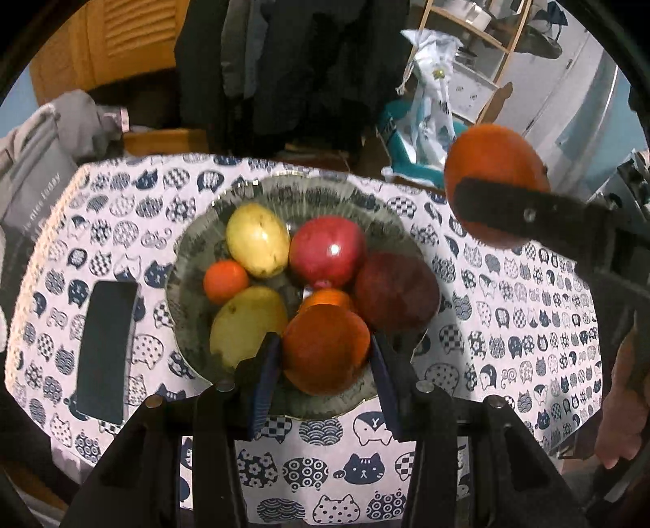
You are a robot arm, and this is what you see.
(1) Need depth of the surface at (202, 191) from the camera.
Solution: roughly 11.0 in
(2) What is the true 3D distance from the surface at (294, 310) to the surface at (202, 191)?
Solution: roughly 7.5 in
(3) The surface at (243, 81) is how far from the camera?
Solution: roughly 14.3 in
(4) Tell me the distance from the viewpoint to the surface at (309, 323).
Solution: roughly 4.3 in
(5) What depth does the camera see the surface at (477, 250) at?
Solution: roughly 12.9 in
